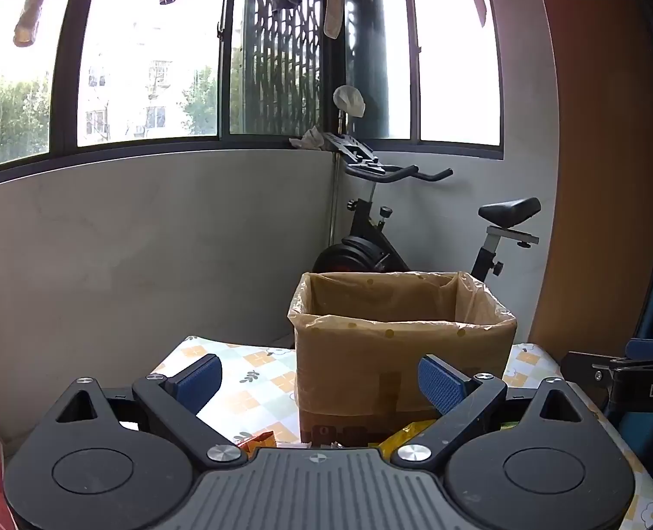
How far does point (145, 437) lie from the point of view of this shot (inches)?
2.3
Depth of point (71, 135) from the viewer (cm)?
85.2
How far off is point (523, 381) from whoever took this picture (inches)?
21.7
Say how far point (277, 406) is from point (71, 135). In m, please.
1.185
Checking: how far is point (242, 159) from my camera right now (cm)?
129.6
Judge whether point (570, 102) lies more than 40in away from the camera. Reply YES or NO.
NO
